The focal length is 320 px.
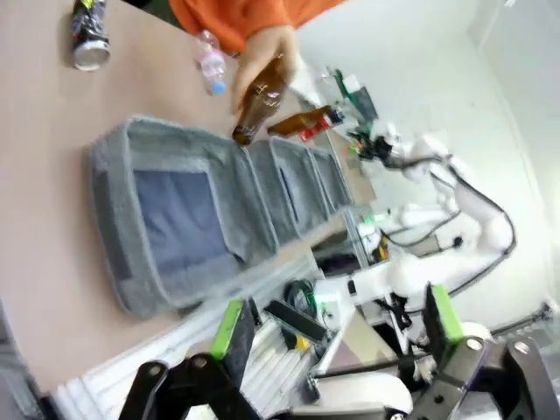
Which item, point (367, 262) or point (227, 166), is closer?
point (227, 166)

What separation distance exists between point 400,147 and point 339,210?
0.38 metres

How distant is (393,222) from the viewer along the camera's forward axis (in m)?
2.16

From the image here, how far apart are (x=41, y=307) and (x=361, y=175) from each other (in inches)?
103.32

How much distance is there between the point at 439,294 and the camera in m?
0.12

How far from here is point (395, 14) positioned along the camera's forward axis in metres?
2.48

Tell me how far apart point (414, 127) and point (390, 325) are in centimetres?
233.5

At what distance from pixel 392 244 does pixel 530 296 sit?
84.93 inches

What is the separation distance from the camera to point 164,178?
18.09 inches

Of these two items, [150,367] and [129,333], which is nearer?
[150,367]

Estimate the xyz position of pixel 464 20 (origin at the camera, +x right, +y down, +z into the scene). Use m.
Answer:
(1.974, -2.086, 2.532)

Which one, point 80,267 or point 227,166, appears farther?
point 227,166

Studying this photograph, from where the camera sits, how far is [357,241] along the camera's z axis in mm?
2096

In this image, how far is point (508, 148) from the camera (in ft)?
9.21

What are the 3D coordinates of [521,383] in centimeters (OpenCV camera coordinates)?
(7.1, 5.0, 6.4)

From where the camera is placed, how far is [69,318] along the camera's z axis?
0.870ft

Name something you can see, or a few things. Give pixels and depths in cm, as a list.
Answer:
- black can (88,36): 32.3 cm

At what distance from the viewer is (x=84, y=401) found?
1.106 ft
